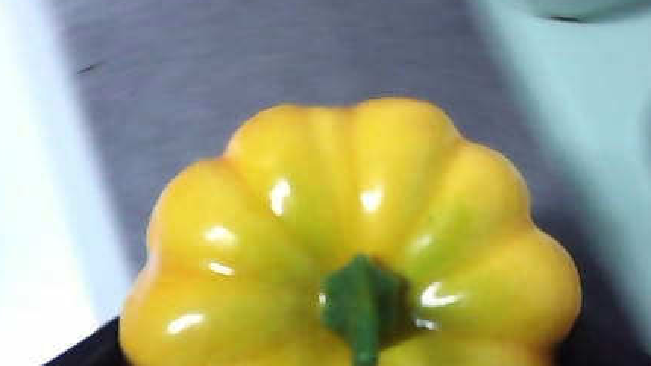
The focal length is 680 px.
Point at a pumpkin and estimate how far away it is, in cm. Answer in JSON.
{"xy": [354, 318], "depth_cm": 9.9}
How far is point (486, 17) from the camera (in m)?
0.209
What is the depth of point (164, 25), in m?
0.274
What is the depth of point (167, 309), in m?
0.103
